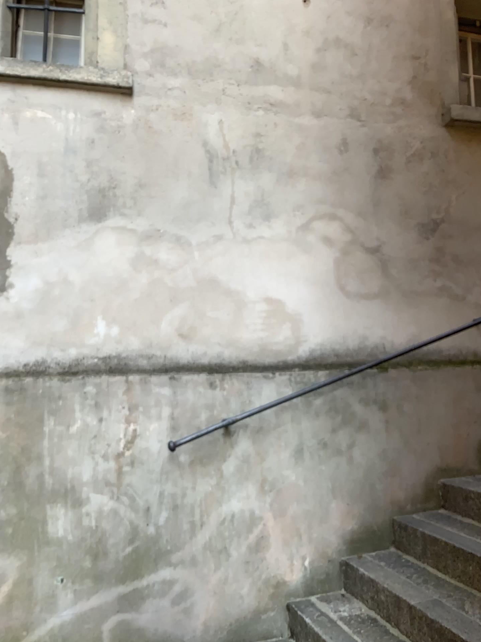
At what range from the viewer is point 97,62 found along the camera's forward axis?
3038mm

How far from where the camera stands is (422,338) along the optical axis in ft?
10.3

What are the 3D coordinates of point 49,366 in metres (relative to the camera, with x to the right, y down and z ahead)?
(-0.93, 0.22, 2.63)

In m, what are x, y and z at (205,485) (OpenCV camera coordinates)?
(-0.17, 0.81, 2.68)

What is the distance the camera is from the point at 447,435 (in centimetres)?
302

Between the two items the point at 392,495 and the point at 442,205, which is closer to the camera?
the point at 392,495

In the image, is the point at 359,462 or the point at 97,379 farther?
the point at 359,462

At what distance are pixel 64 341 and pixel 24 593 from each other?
1.14 metres

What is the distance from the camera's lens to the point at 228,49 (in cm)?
316

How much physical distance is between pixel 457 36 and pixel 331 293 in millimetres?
2169

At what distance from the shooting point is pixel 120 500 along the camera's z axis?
2570mm

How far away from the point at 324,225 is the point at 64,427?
71.2 inches

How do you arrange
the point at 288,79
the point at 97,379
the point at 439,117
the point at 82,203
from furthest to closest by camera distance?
1. the point at 439,117
2. the point at 288,79
3. the point at 82,203
4. the point at 97,379

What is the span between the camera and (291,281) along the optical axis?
3.07 metres

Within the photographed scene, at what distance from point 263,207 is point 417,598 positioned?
2.08 m

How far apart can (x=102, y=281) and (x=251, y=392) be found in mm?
962

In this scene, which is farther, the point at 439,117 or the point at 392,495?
the point at 439,117

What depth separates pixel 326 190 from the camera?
10.6ft

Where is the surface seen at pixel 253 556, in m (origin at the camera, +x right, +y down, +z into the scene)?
(0.06, 1.15, 2.65)

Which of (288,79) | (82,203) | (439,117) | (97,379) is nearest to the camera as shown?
(97,379)

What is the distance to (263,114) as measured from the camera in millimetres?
3194

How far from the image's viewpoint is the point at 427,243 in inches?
131

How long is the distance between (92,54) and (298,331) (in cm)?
197
